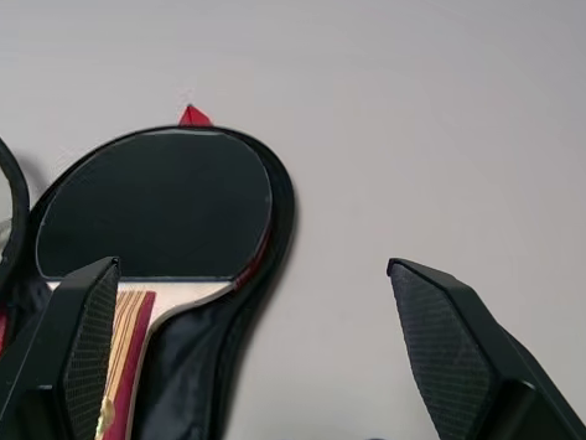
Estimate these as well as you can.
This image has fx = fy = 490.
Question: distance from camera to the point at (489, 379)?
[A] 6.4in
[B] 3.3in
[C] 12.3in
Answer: B

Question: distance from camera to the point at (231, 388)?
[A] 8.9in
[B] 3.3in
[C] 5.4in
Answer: A

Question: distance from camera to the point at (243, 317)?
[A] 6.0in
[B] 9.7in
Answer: B

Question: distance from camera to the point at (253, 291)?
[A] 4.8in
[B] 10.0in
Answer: B

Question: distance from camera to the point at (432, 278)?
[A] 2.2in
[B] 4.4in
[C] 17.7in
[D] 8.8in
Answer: B

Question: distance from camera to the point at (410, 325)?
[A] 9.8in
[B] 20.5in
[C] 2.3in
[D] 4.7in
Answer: D

